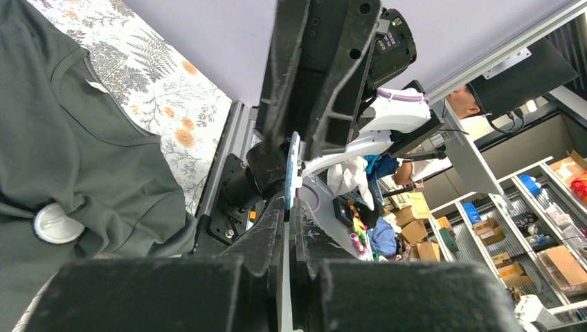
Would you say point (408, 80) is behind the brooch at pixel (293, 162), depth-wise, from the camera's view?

Yep

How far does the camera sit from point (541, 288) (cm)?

308.7 cm or so.

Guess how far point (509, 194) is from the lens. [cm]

385.8 cm from the camera.

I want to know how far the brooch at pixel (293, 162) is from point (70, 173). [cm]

About 28.8 cm.

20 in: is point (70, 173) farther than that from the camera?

Nope

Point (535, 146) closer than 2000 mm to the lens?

Nope

